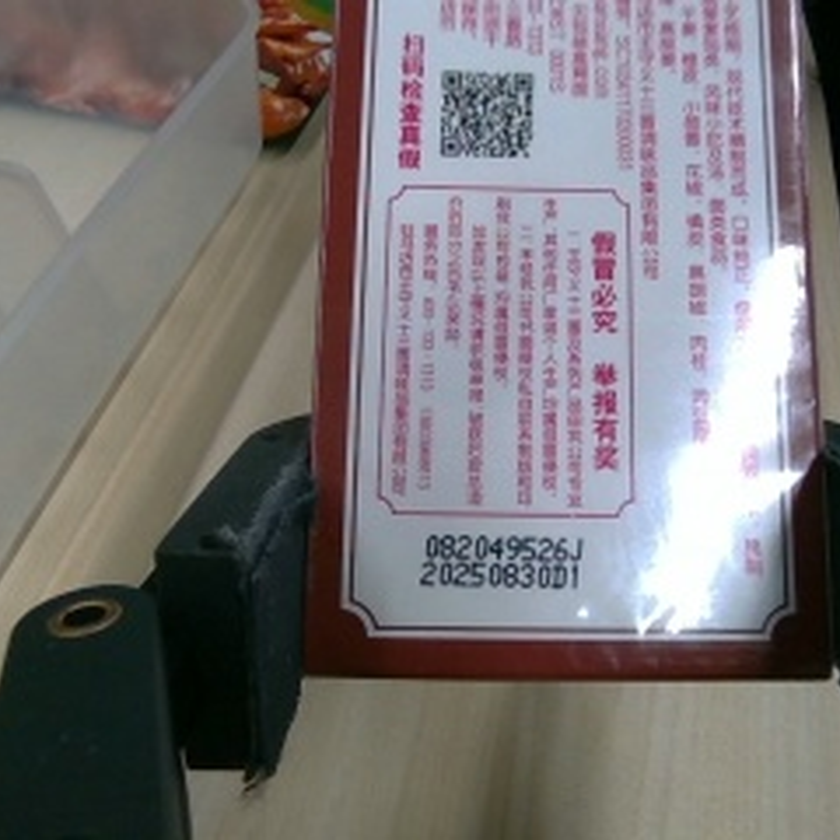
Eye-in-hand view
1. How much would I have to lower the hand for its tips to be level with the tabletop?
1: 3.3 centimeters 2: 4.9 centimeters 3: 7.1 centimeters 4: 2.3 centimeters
3
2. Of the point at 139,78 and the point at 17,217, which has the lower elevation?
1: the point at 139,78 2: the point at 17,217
1
